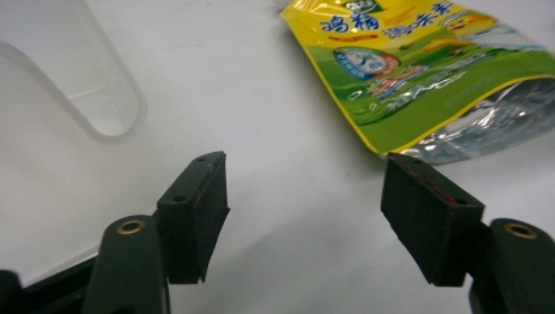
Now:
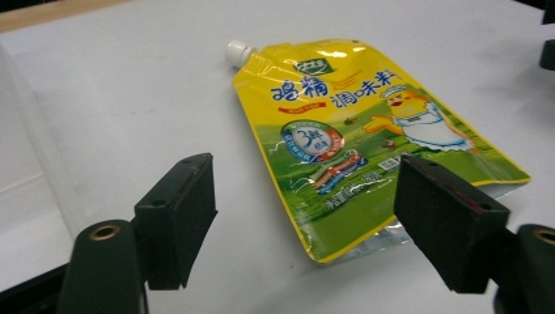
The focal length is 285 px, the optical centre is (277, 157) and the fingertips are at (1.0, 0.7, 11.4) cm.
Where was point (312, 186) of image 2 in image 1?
[370, 94]
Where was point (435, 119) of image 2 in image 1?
[508, 30]
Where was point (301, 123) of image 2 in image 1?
[353, 48]
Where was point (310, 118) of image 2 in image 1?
[362, 45]
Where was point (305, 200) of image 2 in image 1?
[363, 106]
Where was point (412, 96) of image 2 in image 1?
[477, 18]
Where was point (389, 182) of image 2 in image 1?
[460, 77]
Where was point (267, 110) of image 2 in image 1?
[318, 37]
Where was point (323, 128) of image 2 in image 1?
[377, 53]
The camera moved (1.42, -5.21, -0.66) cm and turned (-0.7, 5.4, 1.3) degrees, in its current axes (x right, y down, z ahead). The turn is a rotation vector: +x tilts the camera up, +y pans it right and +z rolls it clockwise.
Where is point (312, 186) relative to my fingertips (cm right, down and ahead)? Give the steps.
Same point in image 1: (370, 94)
Lens distortion: small
Without the rotation = (370, 94) rotated by (0.7, -5.4, -1.3) degrees = (340, 90)
Parallax in y = 90 - 186 = -96 px
Pixels from centre = 90 - 157 = -67 px
Depth = (focal length * move down - pixels from centre * move ahead) / parallax = (285 * (-5.21) - (-67) * (-0.66)) / (-96) = (-1484.85 - 44.22) / (-96) = -1529.07 / (-96) = 15.9 cm
Right of the camera = (x - centre x) * depth / focal length = (312 - 277) * 15.9 / 285 = 2.0 cm
Down from the camera = (y - centre y) * depth / focal length = (186 - 157) * 15.9 / 285 = 1.6 cm
Offset = (right, down, depth) - fingertips = (2.0, 1.6, 15.9) - (1.0, 0.7, 11.4) = (1.0, 0.9, 4.5) cm
Between the fingers? no
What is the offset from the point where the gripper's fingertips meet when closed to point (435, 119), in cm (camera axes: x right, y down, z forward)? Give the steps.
Same point in image 1: (508, 30)
Lens distortion: small
Without the rotation = (508, 30) rotated by (0.7, -5.4, -1.3) degrees = (465, 30)
Parallax in y = 30 - 119 = -89 px
Pixels from centre = 30 - 157 = -127 px
Depth = (focal length * move down - pixels from centre * move ahead) / parallax = (285 * (-5.21) - (-127) * (-0.66)) / (-89) = (-1484.85 - 83.82) / (-89) = -1568.67 / (-89) = 17.6 cm
Right of the camera = (x - centre x) * depth / focal length = (435 - 277) * 17.6 / 285 = 9.8 cm
Down from the camera = (y - centre y) * depth / focal length = (119 - 157) * 17.6 / 285 = -2.3 cm
Offset = (right, down, depth) - fingertips = (9.8, -2.3, 17.6) - (1.0, 0.7, 11.4) = (8.8, -3.0, 6.2) cm
Between the fingers? no
